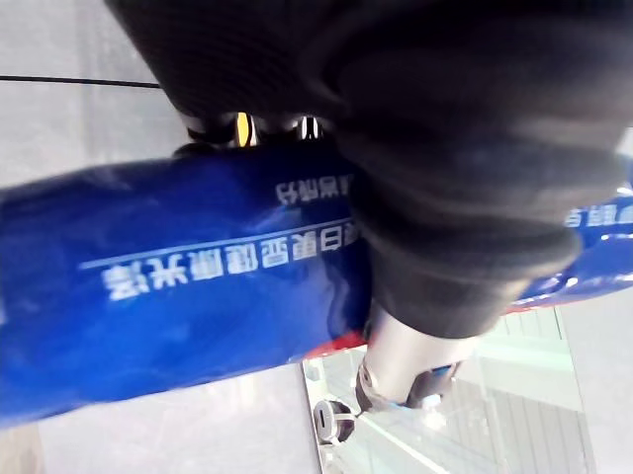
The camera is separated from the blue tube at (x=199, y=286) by 7.0 cm.
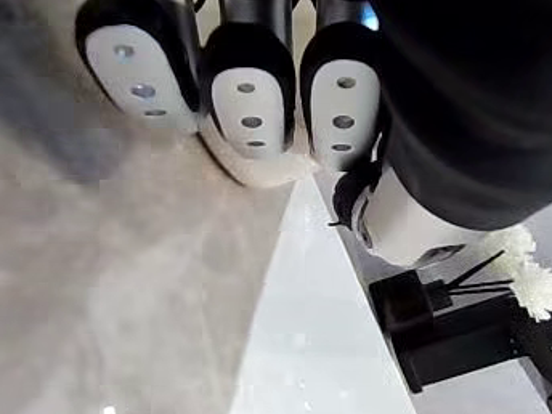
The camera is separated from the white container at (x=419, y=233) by 9.7 cm.
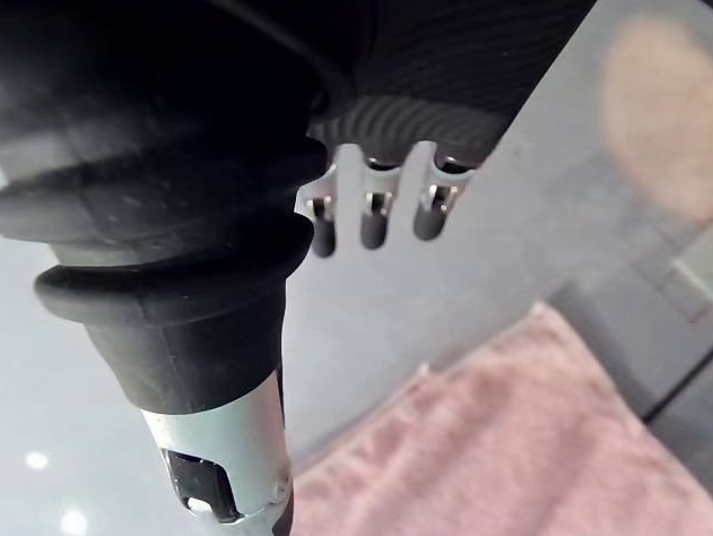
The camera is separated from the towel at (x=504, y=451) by 33.0 cm.
